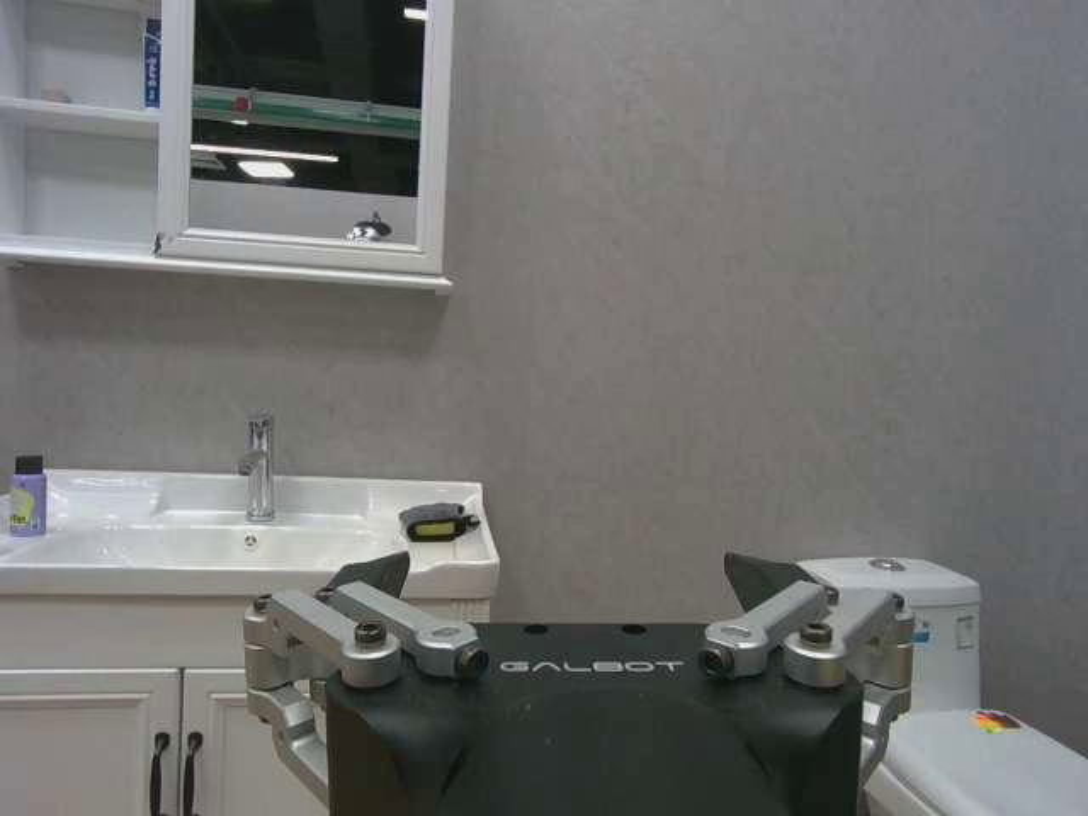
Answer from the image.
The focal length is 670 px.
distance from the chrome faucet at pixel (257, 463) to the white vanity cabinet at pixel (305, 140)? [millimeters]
573 mm
